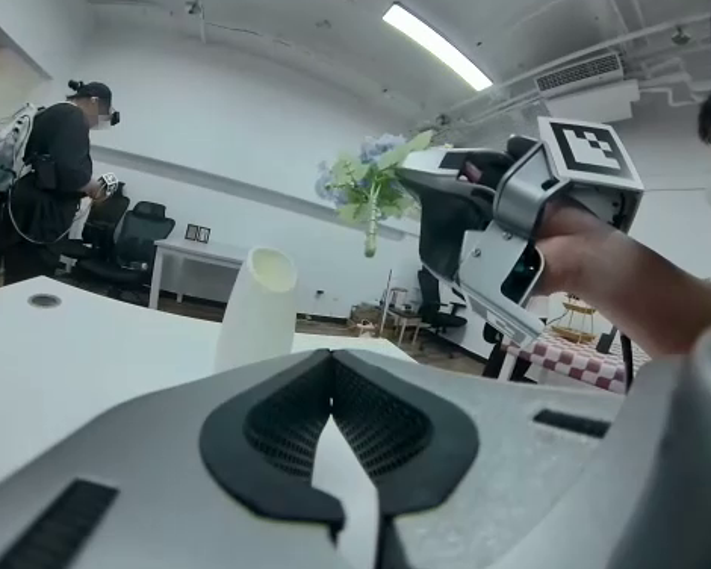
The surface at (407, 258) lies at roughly 3.39 m from the camera.
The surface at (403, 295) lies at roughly 3.12 m from the camera.
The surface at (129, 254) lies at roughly 1.47 m from the camera.
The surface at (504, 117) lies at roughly 2.43 m from the camera.
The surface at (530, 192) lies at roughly 0.11 m from the camera.
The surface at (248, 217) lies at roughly 2.32 m from the camera.
